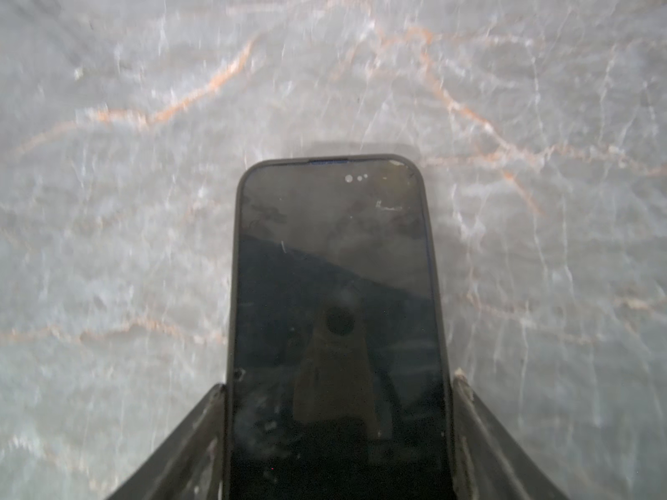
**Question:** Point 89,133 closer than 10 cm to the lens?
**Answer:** no

